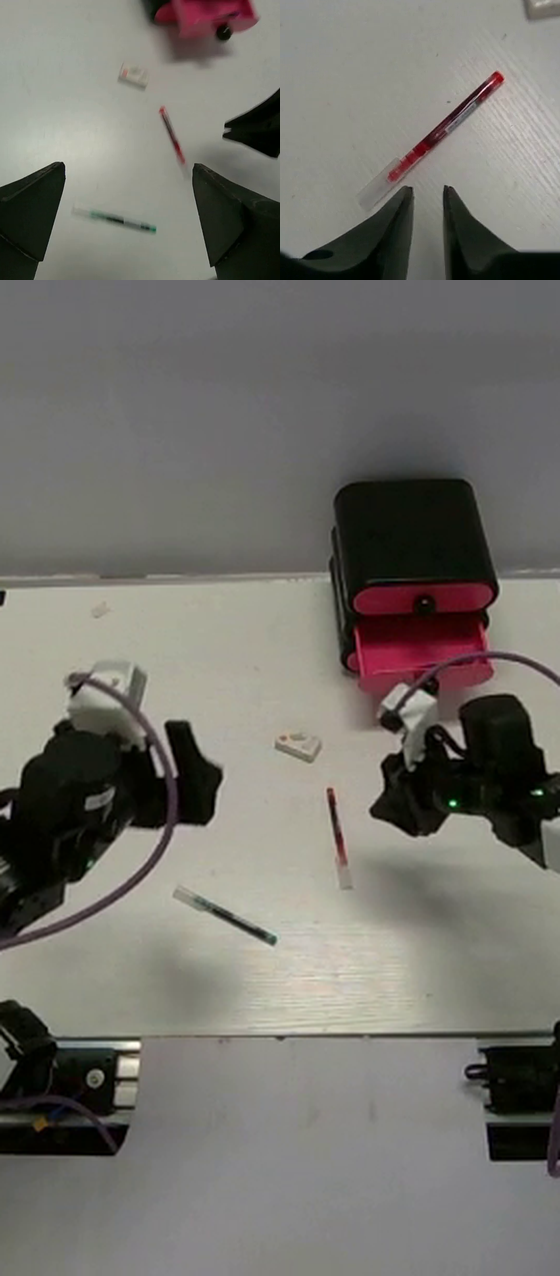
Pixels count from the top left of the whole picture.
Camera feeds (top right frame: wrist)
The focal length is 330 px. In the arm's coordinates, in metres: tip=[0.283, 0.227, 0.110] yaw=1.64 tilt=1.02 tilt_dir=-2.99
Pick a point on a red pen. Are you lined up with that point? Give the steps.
Red pen: pixel (441, 130)
Going straight down, the gripper lands at: (450, 196)
Offset right in the image ≈ -0.006 m
Offset up in the image ≈ 0.049 m
Image right, in the arm's axes = (cos(yaw), sin(yaw)) = (cos(1.64), sin(1.64)) = (-0.069, 0.998)
Image up, in the arm's axes = (-sin(yaw), cos(yaw)) = (-0.998, -0.069)
Move = offset right × image right + offset up × image up = -0.006 × (-0.069, 0.998) + 0.049 × (-0.998, -0.069) = (-0.048, -0.009) m
New position = tip + move = (0.283, 0.227) + (-0.048, -0.009) = (0.235, 0.218) m
Distance to move = √((-0.048)² + (-0.009)²) = 0.049 m
Lined up (within 0.02 m)? 0.049 ≥ 0.02, so no
